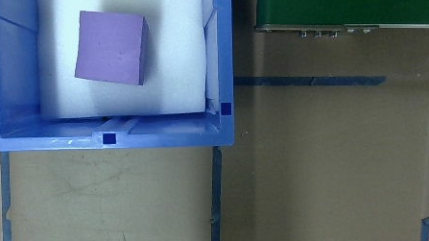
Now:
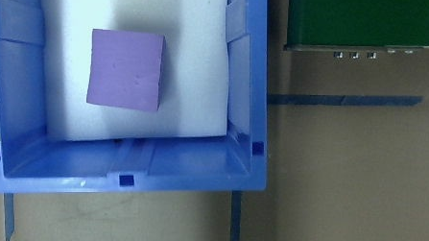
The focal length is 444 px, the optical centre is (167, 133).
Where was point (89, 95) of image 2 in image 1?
[77, 70]
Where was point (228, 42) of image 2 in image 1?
[205, 26]
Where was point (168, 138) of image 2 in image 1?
[152, 115]
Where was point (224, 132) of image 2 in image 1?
[202, 109]
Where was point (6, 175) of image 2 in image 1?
[1, 136]
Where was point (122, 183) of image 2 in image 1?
[105, 141]
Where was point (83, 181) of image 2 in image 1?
[70, 140]
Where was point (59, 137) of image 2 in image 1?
[52, 116]
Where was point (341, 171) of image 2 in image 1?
[312, 146]
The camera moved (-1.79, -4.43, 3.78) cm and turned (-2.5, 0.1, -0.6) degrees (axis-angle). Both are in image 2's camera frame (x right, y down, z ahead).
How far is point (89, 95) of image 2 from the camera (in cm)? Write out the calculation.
Match in image 1: (77, 70)
Lens distortion: small
Corrected for the turn = (77, 70) rotated by (2.5, -0.1, 0.6) degrees = (76, 49)
Parallax in y = 49 - 95 = -46 px
Pixels from centre = 49 - 133 = -84 px
Depth = (focal length * move down - pixels from centre * move ahead) / parallax = (444 * (-4.43) - (-84) * 3.78) / (-46) = (-1966.92 - (-317.52)) / (-46) = -1649.4 / (-46) = 35.9 cm
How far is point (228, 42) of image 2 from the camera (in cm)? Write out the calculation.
Match in image 1: (205, 26)
Lens distortion: small
Corrected for the turn = (205, 26) rotated by (2.5, -0.1, 0.6) degrees = (206, 6)
Parallax in y = 6 - 42 = -36 px
Pixels from centre = 6 - 133 = -127 px
Depth = (focal length * move down - pixels from centre * move ahead) / parallax = (444 * (-4.43) - (-127) * 3.78) / (-36) = (-1966.92 - (-480.06)) / (-36) = -1486.86 / (-36) = 41.3 cm
